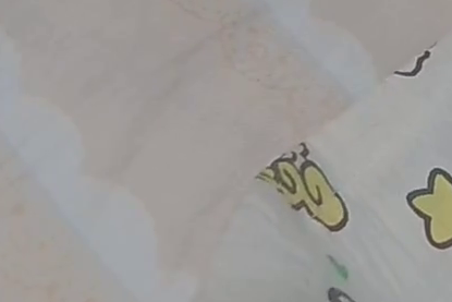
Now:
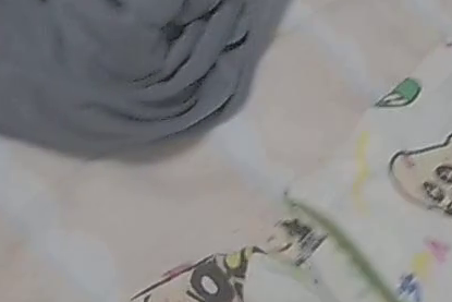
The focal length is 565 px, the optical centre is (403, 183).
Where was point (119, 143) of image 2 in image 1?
out of view
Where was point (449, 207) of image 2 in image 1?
out of view
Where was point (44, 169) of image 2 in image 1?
out of view
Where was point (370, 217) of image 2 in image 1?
out of view
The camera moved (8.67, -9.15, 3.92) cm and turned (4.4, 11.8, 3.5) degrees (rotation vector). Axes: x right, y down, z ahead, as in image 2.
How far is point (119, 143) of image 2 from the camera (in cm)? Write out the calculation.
Match in image 1: out of view, so can't triangulate
Depth ≈ 18.1 cm
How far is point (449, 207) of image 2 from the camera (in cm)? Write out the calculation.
Match in image 1: out of view, so can't triangulate
Depth ≈ 24.2 cm
